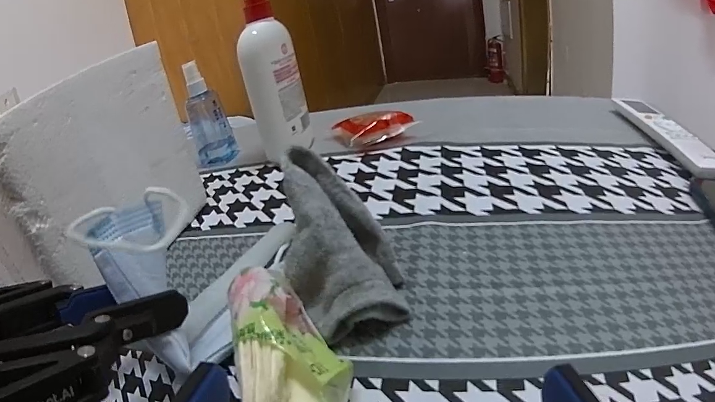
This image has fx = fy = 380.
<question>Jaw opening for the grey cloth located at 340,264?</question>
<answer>Just about 47 mm.</answer>
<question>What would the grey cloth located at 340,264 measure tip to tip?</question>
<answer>Looks like 91 mm.</answer>
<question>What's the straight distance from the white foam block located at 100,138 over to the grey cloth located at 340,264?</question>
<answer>Close to 198 mm.</answer>
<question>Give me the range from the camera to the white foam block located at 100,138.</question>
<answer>Close to 198 mm.</answer>
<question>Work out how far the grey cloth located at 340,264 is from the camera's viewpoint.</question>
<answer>I'd say 167 mm.</answer>
